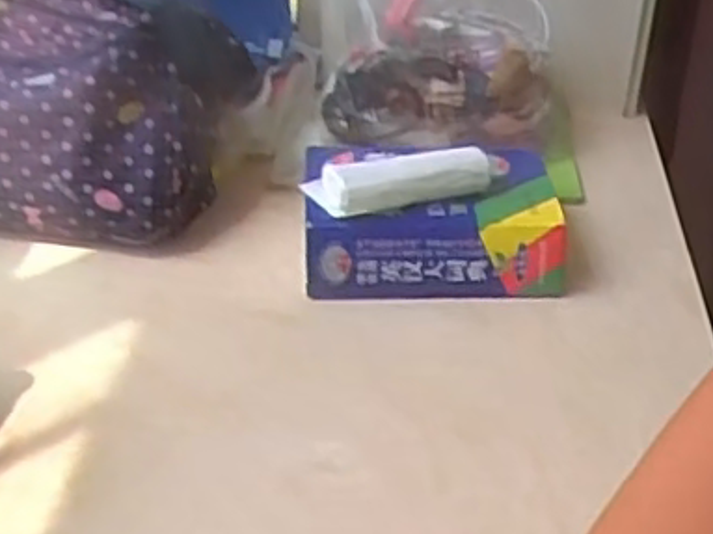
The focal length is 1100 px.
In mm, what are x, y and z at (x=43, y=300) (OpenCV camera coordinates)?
(-246, 28, 907)

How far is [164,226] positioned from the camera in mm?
949

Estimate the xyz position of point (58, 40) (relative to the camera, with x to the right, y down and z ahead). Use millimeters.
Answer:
(-253, -193, 1001)

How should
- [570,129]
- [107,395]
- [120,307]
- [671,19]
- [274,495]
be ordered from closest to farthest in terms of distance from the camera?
[274,495] → [107,395] → [120,307] → [570,129] → [671,19]

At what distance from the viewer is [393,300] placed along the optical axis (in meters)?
0.906

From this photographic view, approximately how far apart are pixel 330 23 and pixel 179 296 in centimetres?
49.6

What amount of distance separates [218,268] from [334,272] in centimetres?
10.1

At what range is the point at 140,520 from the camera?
2.275ft

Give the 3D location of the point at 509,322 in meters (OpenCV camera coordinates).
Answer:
(0.123, 0.045, 0.882)

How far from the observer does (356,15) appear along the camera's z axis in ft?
3.966

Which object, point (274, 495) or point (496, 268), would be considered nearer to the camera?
point (274, 495)

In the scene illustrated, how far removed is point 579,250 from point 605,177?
15.0 cm

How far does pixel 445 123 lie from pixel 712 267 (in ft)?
3.165

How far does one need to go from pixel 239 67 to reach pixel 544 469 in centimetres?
50.9

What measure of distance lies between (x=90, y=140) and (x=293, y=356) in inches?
10.00

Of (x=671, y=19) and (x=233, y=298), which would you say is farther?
(x=671, y=19)

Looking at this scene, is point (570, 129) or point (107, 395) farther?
point (570, 129)

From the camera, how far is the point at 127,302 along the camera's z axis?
0.898 metres

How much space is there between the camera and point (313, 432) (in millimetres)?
755

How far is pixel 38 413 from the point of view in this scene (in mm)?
779

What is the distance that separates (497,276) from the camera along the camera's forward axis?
90.9cm

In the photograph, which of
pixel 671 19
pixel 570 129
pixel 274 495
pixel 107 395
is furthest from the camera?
pixel 671 19

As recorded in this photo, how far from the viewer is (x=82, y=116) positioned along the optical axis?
0.925m
